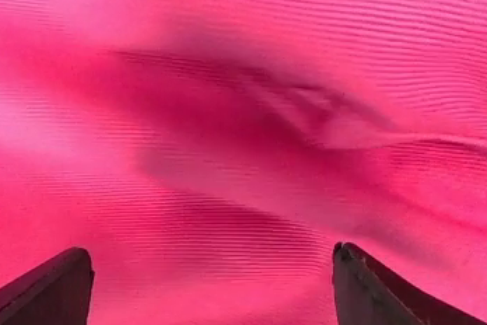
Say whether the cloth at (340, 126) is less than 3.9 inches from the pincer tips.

yep

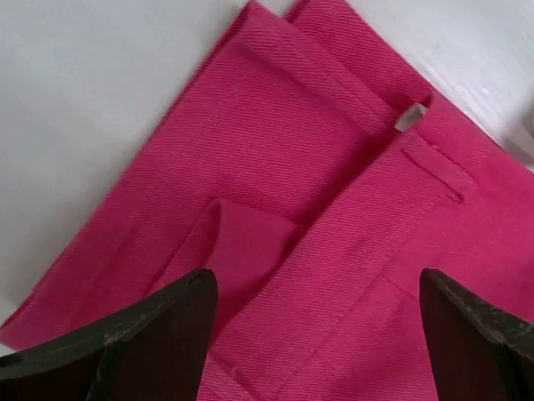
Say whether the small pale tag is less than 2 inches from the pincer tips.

nope

